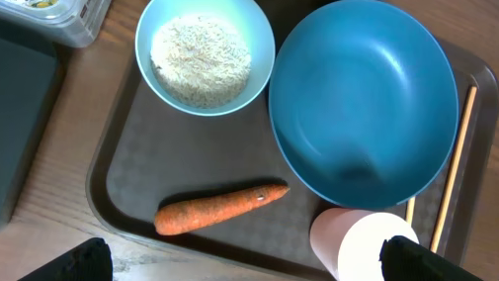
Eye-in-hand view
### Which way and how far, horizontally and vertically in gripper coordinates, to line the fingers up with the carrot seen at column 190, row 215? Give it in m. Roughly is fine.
left by 0.05m and down by 0.11m

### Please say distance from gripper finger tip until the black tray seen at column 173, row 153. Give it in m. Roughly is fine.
0.23m

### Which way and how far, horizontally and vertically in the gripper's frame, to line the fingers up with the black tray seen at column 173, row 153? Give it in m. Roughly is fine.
left by 0.07m and down by 0.08m

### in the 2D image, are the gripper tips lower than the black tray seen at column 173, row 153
yes

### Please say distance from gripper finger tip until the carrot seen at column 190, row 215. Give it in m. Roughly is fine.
0.20m

